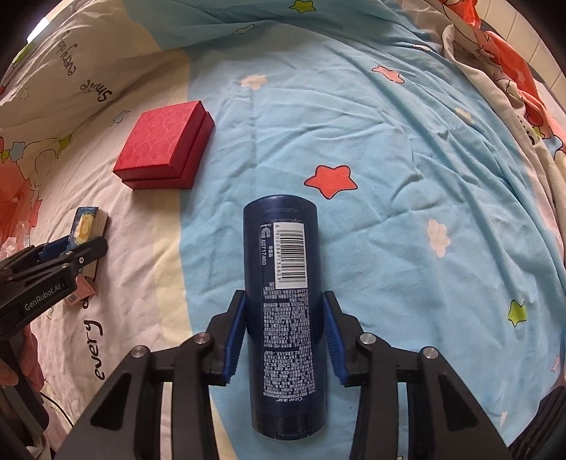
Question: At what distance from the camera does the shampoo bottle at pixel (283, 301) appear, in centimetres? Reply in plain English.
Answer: From the viewpoint of this photo, the shampoo bottle at pixel (283, 301) is 9.5 centimetres away.

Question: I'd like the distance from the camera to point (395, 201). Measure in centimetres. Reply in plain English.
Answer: Point (395, 201) has a depth from the camera of 13.3 centimetres.

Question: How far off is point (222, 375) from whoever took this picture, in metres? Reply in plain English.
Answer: The z-distance from the camera to point (222, 375) is 0.062 metres.

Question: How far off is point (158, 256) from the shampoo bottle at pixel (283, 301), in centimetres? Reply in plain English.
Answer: The real-world distance between the shampoo bottle at pixel (283, 301) and point (158, 256) is approximately 10.6 centimetres.

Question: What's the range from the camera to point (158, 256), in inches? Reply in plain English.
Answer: Looking through the camera, point (158, 256) is about 5.6 inches away.

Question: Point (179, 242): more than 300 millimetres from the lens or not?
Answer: no

